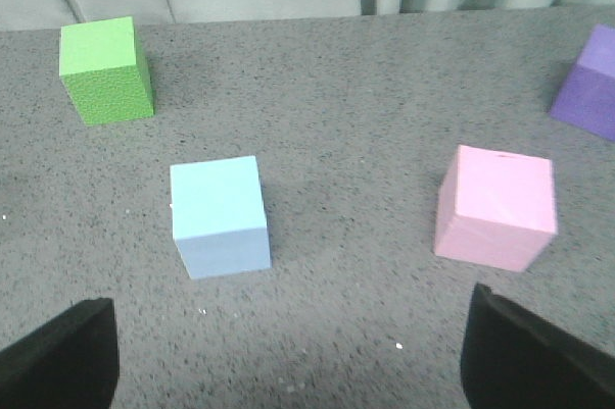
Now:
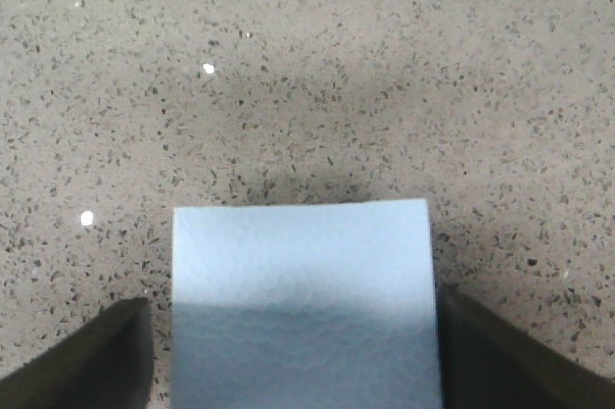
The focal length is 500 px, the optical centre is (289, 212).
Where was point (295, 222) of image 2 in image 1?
[212, 165]
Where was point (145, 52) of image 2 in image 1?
[153, 147]
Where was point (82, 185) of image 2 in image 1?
[125, 198]
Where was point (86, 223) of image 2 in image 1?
[127, 212]
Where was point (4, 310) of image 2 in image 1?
[89, 249]
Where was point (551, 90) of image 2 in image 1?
[326, 146]
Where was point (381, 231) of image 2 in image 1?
[240, 165]
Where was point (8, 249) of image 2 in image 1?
[91, 226]
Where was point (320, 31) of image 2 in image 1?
[228, 133]
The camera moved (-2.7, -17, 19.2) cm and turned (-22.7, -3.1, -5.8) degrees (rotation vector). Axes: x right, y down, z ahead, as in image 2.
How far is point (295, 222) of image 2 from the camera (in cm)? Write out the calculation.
Match in image 1: (212, 165)
Lens distortion: small
Corrected for the turn = (212, 165) rotated by (22.7, 3.1, 5.8) degrees = (248, -61)
Parallax in y = -61 − 222 = -283 px
Pixels from centre = -61 − 212 = -273 px
Depth = (focal length × move down − pixels from centre × move ahead) / parallax = (500 × (-17) − (-273) × 19.2) / (-283) = (-8500 − (-5241.6)) / (-283) = -3258.4 / (-283) = 11.5 cm
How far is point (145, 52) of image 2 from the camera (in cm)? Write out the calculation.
Match in image 1: (153, 147)
Lens distortion: small
Corrected for the turn = (153, 147) rotated by (22.7, 3.1, 5.8) degrees = (183, -90)
Parallax in y = -90 − 52 = -142 px
Pixels from centre = -90 − 212 = -302 px
Depth = (focal length × move down − pixels from centre × move ahead) / parallax = (500 × (-17) − (-302) × 19.2) / (-142) = (-8500 − (-5798.4)) / (-142) = -2701.6 / (-142) = 19.0 cm
